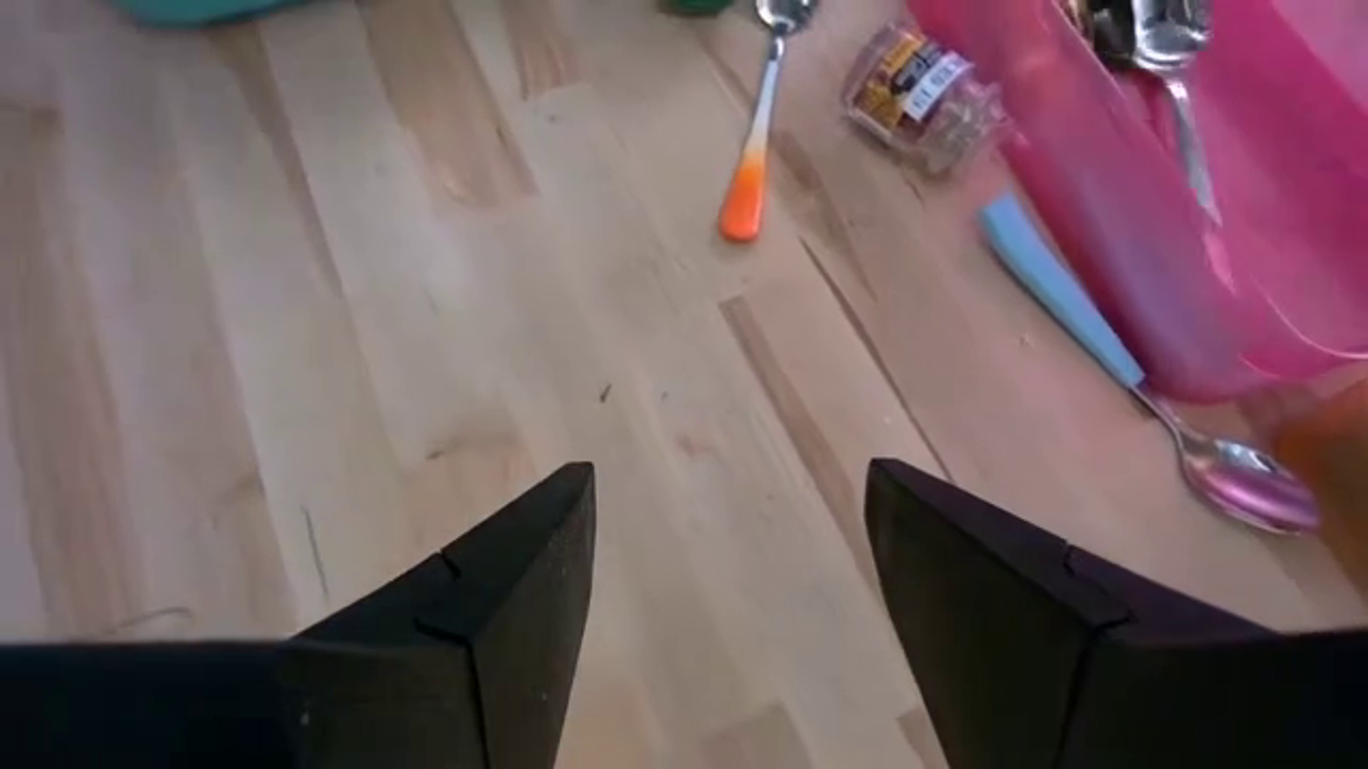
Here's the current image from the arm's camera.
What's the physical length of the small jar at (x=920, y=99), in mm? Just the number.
60
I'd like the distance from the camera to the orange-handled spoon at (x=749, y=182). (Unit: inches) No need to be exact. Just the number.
11
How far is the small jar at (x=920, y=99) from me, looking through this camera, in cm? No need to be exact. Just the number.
27
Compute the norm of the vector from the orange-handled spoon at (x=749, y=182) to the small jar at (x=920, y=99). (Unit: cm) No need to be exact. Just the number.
7
